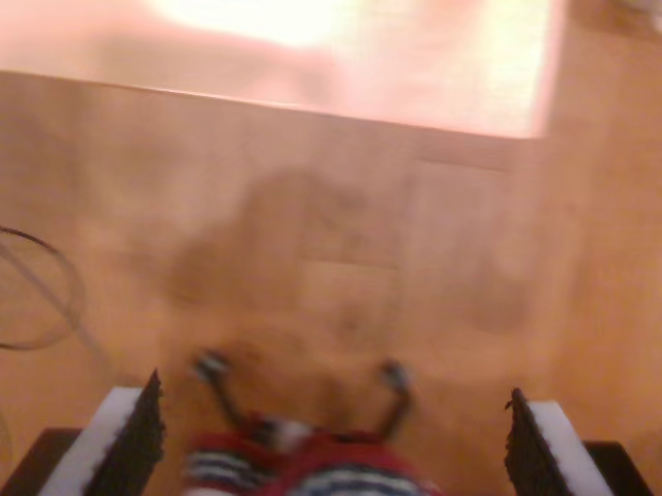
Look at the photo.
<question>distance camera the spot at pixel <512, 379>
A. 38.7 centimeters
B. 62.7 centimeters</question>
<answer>A. 38.7 centimeters</answer>
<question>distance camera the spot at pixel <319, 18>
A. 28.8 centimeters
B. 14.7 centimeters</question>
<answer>A. 28.8 centimeters</answer>
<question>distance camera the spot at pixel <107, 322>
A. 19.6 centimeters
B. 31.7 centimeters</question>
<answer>B. 31.7 centimeters</answer>
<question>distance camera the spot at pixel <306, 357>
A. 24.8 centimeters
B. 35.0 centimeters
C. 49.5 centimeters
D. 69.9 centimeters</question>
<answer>B. 35.0 centimeters</answer>
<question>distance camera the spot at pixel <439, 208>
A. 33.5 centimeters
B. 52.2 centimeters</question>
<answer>A. 33.5 centimeters</answer>
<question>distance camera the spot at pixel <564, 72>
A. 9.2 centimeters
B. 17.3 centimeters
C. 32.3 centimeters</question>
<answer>C. 32.3 centimeters</answer>
